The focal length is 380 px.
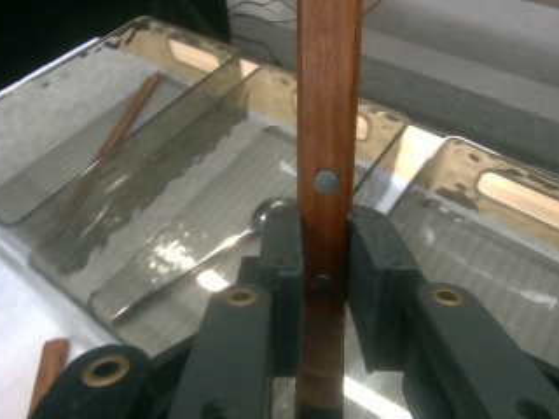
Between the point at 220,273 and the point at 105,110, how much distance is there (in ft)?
0.896

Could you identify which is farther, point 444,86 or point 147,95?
point 444,86

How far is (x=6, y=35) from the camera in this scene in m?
0.551

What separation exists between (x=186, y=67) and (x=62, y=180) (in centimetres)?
19.4

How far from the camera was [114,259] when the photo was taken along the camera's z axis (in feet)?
1.100

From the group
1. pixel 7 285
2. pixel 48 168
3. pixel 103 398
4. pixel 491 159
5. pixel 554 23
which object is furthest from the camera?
pixel 554 23

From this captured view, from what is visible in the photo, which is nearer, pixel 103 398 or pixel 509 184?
pixel 103 398

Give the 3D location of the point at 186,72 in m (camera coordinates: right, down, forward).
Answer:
(-0.115, -0.169, 0.471)

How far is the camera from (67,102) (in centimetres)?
41.8

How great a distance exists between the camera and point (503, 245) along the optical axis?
318 millimetres

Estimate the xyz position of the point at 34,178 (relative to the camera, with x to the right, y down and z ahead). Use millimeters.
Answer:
(-255, -32, 400)

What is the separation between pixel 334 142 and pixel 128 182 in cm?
28.9

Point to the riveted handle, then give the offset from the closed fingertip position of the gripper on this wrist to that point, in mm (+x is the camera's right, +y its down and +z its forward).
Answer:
(327,131), offset (-2, -23, -31)

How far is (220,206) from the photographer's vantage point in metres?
0.363

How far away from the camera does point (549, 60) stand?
65.28 inches

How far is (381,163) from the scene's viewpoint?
29.2 cm

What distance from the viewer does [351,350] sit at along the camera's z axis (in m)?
0.273

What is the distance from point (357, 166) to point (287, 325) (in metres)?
0.325
